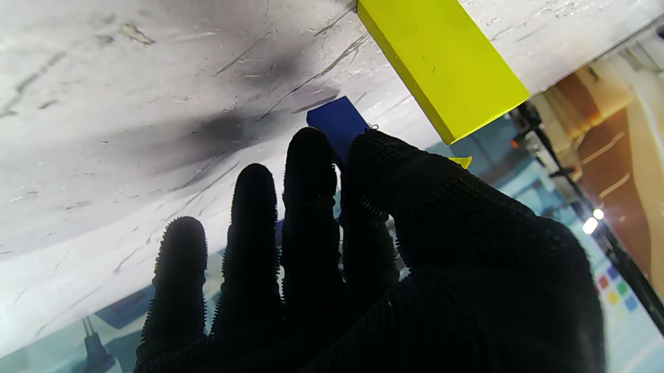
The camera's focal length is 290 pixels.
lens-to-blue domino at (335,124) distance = 10.6 centimeters
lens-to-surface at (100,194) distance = 8.9 centimeters
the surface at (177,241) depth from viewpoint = 11.5 centimeters
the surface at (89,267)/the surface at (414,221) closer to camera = the surface at (414,221)
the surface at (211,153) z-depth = 10.2 centimeters
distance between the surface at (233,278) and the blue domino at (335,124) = 6.8 centimeters
